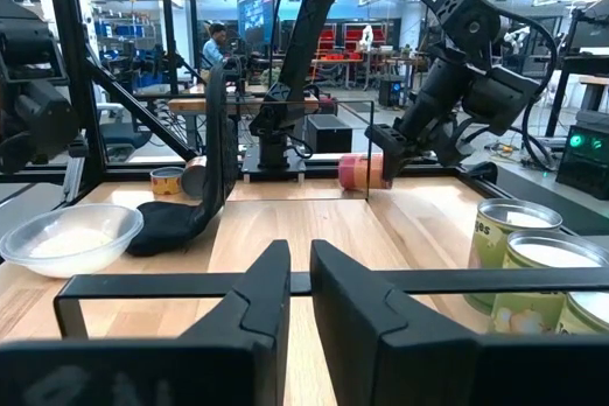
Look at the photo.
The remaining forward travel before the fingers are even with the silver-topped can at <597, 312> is 86 millimetres.
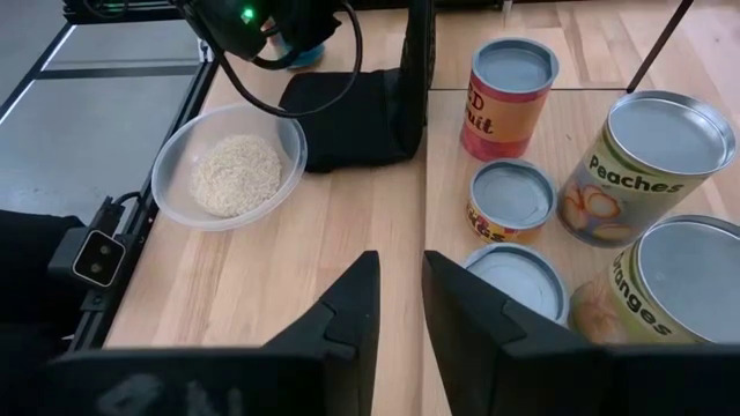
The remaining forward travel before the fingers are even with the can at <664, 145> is 125 millimetres.
